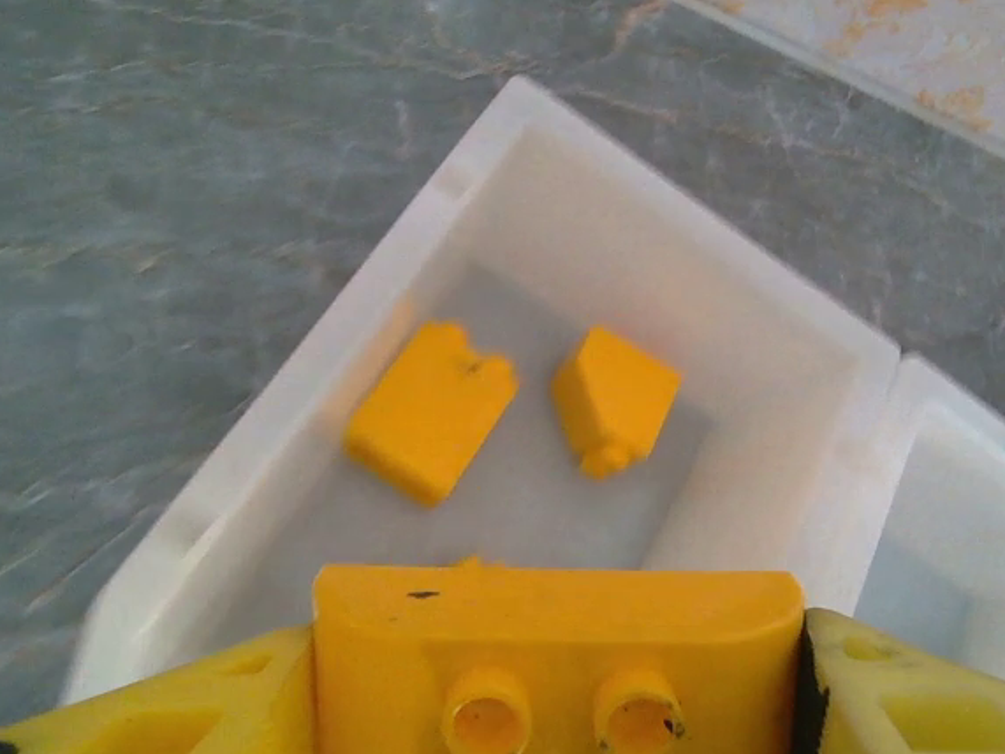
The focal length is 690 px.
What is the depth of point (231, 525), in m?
0.128
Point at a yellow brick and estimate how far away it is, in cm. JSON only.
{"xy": [493, 693], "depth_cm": 7.4}
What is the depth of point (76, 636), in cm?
17.8
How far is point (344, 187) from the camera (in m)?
0.228
